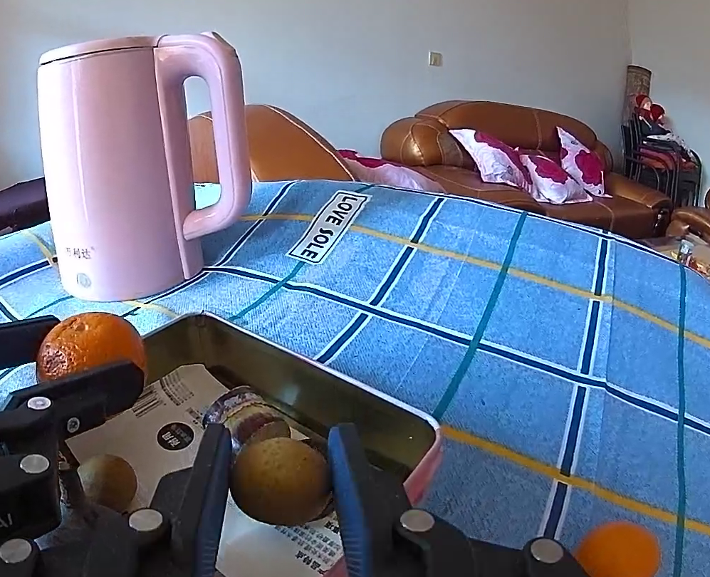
Query: How much more distant from the viewpoint is point (x=114, y=155) than the small orange at pixel (x=618, y=556)? A rough figure will do. Answer in a sentence.
Result: Taking the small orange at pixel (x=618, y=556) as the reference, point (x=114, y=155) is farther away by 6 inches.
Query: How much more distant from the viewpoint is point (x=585, y=78) than the small yellow-brown fruit at pixel (x=280, y=481)? A rough figure will do. Answer in a sentence.
Result: Taking the small yellow-brown fruit at pixel (x=280, y=481) as the reference, point (x=585, y=78) is farther away by 116 inches.
Query: How much more distant from the viewpoint is point (x=424, y=335) than point (x=339, y=442)? A rough figure will do. Answer in a sentence.
Result: Taking point (x=339, y=442) as the reference, point (x=424, y=335) is farther away by 7 inches.
